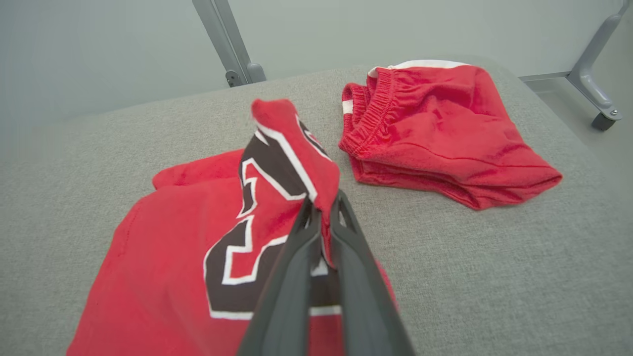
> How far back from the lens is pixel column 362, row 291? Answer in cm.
~6.1 cm
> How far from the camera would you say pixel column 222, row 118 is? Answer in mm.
~310 mm
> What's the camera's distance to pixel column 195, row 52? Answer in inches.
~23.9 in
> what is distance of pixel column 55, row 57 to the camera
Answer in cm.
~57.3 cm
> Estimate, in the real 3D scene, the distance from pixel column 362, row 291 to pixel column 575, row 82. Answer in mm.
~1071 mm
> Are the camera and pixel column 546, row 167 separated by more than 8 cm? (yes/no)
yes
